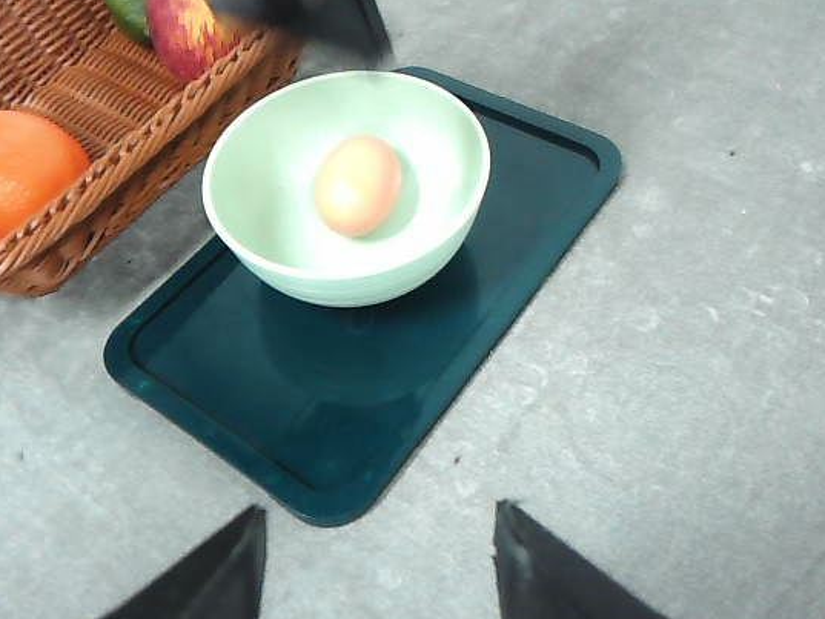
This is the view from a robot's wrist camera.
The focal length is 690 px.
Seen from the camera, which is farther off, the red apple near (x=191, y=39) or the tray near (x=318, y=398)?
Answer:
the red apple
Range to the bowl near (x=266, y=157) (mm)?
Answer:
about 360 millimetres
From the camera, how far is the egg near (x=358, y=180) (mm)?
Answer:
about 350 millimetres
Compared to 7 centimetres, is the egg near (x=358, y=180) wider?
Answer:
no
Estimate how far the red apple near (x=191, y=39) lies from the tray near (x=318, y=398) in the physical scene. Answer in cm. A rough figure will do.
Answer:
about 22 centimetres
